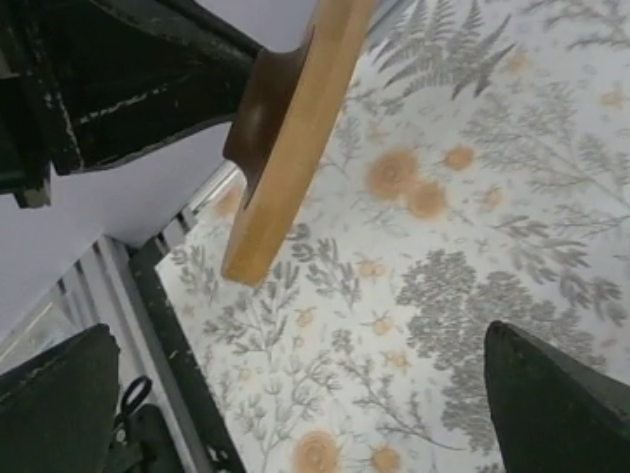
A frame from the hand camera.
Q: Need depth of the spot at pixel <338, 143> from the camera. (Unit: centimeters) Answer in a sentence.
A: From the lens, the spot at pixel <338, 143> is about 57.7 cm away.
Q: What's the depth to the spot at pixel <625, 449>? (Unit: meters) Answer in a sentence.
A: The range from the camera to the spot at pixel <625, 449> is 0.083 m.
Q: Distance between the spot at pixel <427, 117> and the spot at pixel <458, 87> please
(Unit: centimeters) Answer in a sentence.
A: The estimated distance from the spot at pixel <458, 87> to the spot at pixel <427, 117> is 3.2 cm.
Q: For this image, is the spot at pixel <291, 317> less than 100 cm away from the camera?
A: yes
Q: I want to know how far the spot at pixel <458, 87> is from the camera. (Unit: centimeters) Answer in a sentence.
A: Looking through the camera, the spot at pixel <458, 87> is about 52.6 cm away.
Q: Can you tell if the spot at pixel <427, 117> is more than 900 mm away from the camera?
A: no
